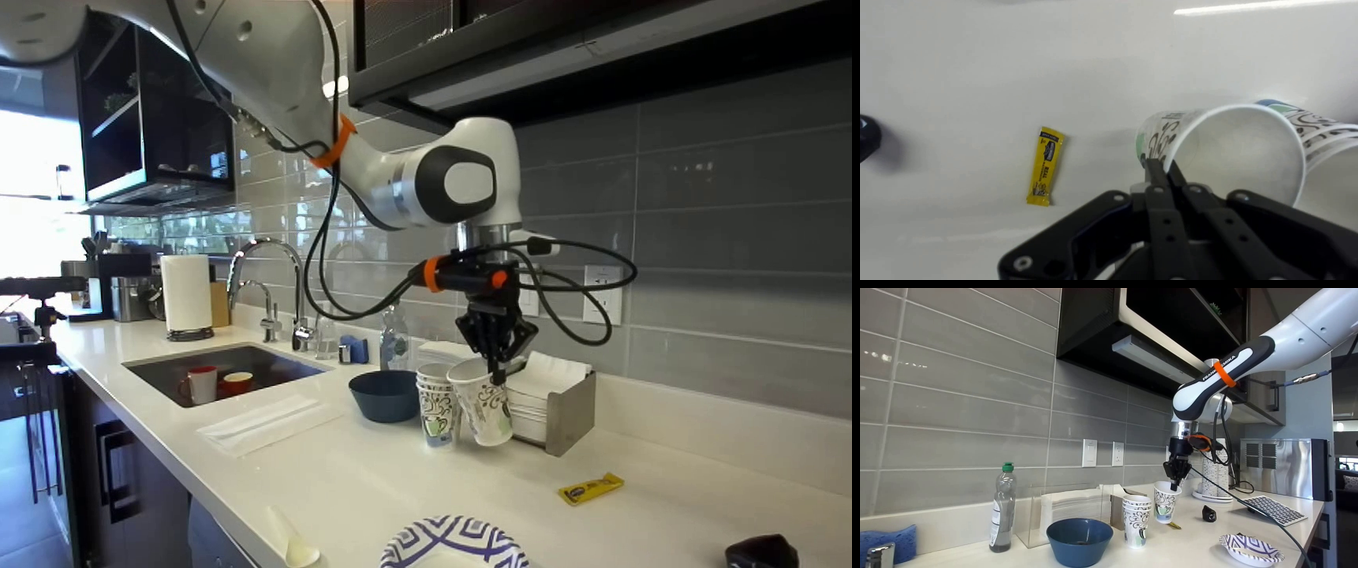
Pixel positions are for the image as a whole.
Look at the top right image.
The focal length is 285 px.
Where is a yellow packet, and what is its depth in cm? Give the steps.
Pixel: (1044, 167)
Opposite edges: (1033, 164), (1056, 169)
Apparent size = sqrt((1056 - 1033)^2 + (169 - 164)^2) = 24 px
Actual size ≈ 2.7 cm
Depth = focal length * actual size / apparent size = 285 * 2.7 / 24 = 32.1 cm
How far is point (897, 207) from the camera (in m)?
0.37
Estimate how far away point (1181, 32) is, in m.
0.28
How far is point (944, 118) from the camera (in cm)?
31.5
